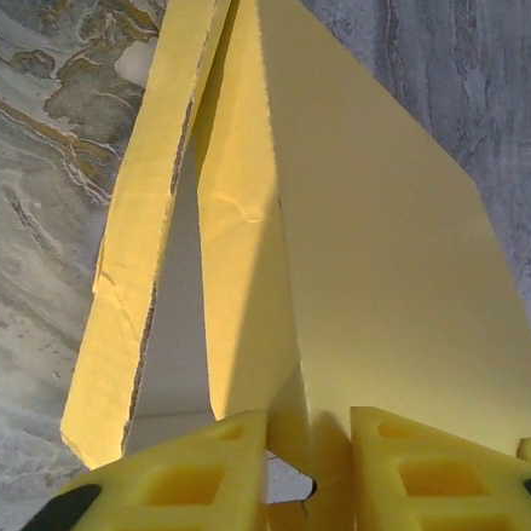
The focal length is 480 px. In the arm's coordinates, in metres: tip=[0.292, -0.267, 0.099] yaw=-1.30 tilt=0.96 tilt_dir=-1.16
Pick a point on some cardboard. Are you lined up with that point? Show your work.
Cardboard: at (358, 288)
Going straight down, the gripper lands at: (238, 398)
Offset right in the picture ≈ 0.038 m
Offset up in the picture ≈ 0.016 m
Picture right, in the arm's axes = (cos(yaw), sin(yaw)) = (cos(-1.30), sin(-1.30)) = (0.267, -0.964)
Picture up, in the arm's axes = (-sin(yaw), cos(yaw)) = (0.964, 0.267)
Move = offset right × picture right + offset up × picture up = 0.038 × (0.267, -0.964) + 0.016 × (0.964, 0.267) = (0.026, -0.032) m
New position = tip + move = (0.292, -0.267) + (0.026, -0.032) = (0.318, -0.299) m
Distance to move = √(0.026² + (-0.032)²) = 0.041 m
Lined up (within 0.02 m)? 0.041 ≥ 0.02, so no
